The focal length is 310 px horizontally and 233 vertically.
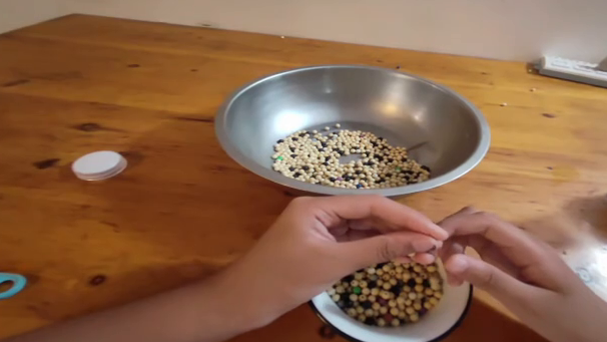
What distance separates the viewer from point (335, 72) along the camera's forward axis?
319mm

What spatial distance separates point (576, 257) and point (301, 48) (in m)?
0.58

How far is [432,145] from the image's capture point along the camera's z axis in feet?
1.09

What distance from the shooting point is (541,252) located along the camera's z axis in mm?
163

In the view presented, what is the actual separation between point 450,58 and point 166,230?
1.937ft

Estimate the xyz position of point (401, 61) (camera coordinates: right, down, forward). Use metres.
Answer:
(0.182, -0.272, 0.539)

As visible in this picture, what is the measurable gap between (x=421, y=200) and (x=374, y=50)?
1.448 ft

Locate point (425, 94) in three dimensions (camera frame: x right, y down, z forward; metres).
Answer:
(0.128, -0.107, 0.304)

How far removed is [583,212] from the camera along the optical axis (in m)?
0.28

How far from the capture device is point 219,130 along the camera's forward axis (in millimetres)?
276

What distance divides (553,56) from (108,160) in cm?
74.2

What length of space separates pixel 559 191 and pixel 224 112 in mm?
360

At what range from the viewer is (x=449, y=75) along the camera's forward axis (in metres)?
0.51

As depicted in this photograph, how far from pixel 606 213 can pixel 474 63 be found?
42.3cm

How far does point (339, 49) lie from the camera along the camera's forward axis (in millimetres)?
575

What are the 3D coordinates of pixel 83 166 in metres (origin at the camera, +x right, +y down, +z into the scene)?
(-0.203, -0.009, 0.338)

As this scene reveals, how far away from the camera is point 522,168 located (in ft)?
1.08

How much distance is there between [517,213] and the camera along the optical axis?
28.6cm
